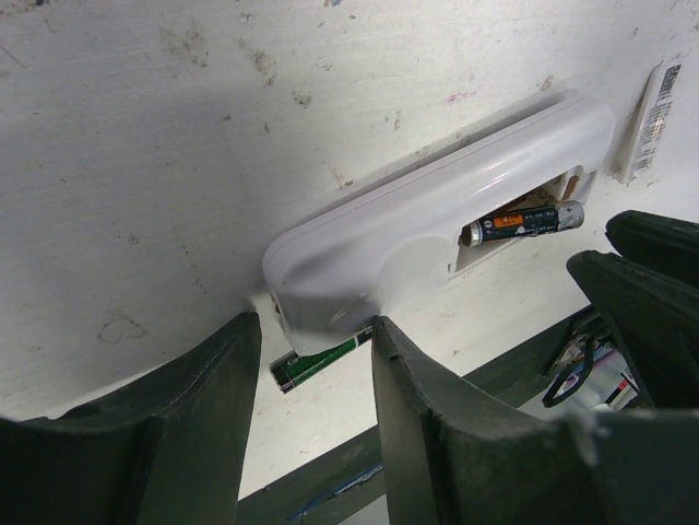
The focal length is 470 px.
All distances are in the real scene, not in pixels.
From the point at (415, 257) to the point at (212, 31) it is 8.1 centimeters.
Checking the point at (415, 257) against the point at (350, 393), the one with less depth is the point at (415, 257).
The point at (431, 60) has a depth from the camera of 12.7 centimeters.
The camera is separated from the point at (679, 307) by 13.4 centimeters.
